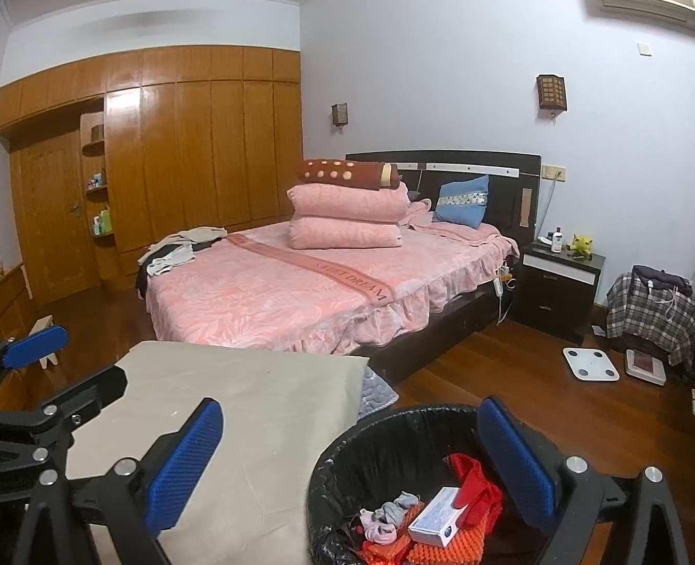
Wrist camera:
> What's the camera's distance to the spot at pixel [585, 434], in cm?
The spot at pixel [585, 434] sits about 86.7 cm away.
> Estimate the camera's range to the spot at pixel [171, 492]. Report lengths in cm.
The spot at pixel [171, 492] sits about 6.8 cm away.
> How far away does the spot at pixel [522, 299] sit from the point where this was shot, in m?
Looks like 1.701 m.
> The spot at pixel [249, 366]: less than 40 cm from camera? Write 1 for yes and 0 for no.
0
